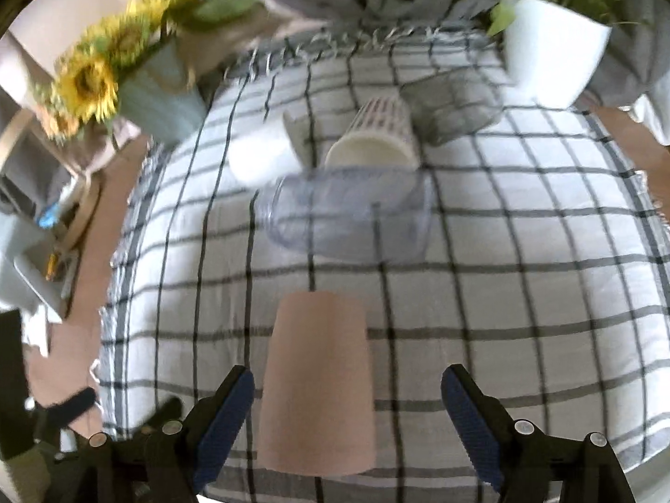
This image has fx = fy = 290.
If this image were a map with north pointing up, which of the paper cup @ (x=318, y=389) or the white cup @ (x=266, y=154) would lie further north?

The white cup.

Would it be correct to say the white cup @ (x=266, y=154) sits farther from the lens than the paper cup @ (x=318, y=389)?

Yes.

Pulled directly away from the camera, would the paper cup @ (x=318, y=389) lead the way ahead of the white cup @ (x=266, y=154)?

No.

